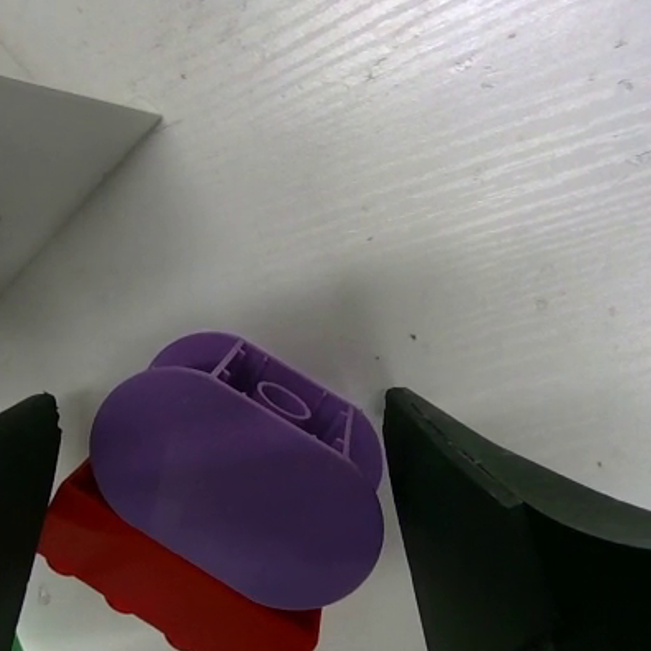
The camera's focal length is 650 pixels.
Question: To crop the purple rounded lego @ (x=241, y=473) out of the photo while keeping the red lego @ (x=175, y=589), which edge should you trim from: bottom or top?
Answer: Top

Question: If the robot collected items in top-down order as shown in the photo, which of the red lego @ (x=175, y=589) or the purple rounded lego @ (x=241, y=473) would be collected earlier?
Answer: The purple rounded lego

